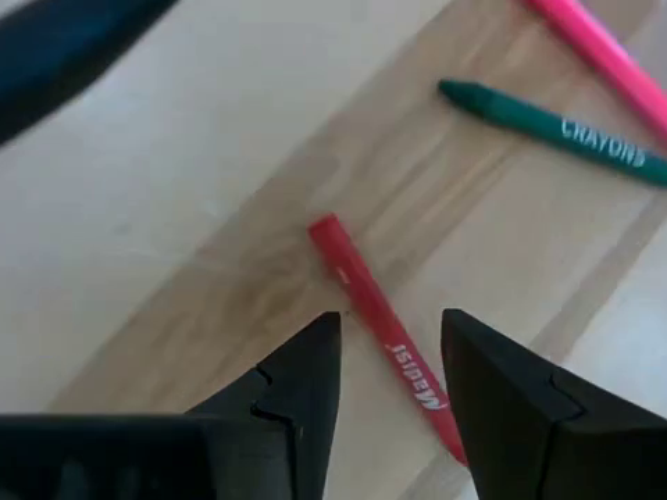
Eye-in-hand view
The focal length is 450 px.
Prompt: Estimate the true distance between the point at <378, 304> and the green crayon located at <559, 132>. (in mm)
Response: Approximately 71 millimeters.

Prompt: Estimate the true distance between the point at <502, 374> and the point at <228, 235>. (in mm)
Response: Approximately 73 millimeters.

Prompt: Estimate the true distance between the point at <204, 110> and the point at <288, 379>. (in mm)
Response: Approximately 72 millimeters.

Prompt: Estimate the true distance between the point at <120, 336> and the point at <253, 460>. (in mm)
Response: Approximately 81 millimeters.

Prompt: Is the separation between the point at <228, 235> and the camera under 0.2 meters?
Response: Yep.

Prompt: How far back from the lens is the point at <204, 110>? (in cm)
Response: Approximately 11.1 centimeters.

